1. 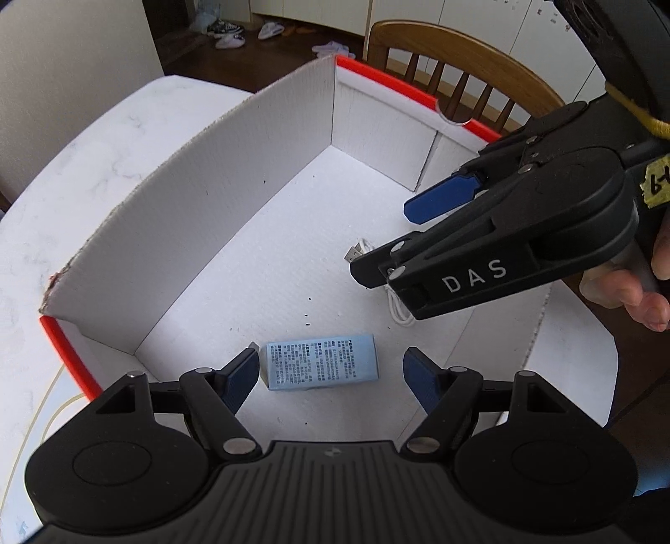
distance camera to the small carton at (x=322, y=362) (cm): 19
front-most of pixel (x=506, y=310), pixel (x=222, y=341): pixel (x=506, y=310)
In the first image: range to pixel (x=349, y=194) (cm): 29
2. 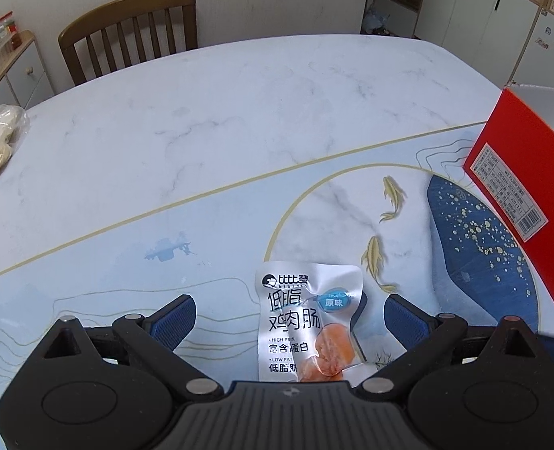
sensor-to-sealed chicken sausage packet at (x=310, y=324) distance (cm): 17
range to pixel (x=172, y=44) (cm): 86
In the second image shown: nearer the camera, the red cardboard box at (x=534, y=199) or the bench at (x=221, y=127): red cardboard box
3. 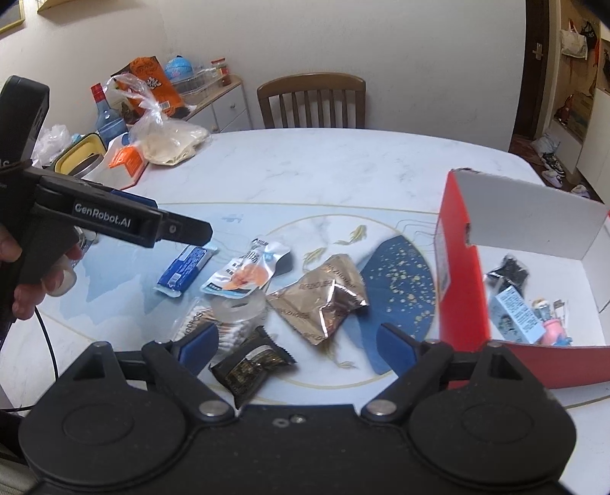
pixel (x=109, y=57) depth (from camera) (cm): 73
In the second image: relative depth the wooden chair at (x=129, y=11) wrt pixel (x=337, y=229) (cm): 45
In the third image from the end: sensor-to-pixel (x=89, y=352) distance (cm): 14
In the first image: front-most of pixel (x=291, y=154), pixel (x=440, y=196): pixel (x=440, y=196)
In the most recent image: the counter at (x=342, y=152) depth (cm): 55
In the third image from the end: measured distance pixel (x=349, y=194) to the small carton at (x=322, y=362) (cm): 16
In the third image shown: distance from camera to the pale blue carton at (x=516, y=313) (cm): 23
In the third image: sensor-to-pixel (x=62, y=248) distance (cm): 15
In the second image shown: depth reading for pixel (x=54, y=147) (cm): 28
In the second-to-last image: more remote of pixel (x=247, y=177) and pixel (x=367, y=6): pixel (x=367, y=6)
